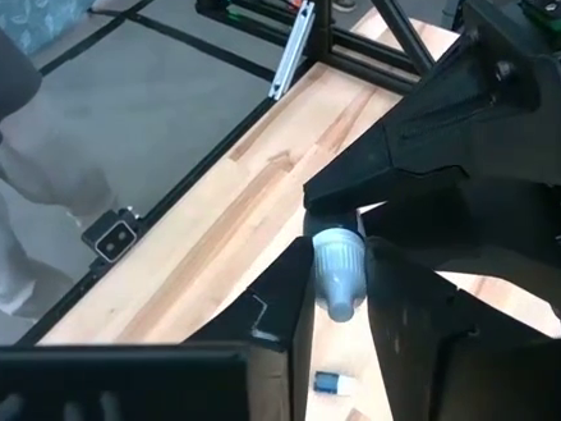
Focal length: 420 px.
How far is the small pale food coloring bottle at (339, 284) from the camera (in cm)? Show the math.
Real size ≈ 2.5 cm
Endpoints: (338, 228), (341, 321)
Apparent size = √((341 - 338)² + (321 - 228)²) = 93 px
Depth = focal length · real size / apparent size = 420 · 2.5 / 93 = 11.3 cm
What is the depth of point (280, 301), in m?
0.071
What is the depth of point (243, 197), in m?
0.554
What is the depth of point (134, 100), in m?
1.908
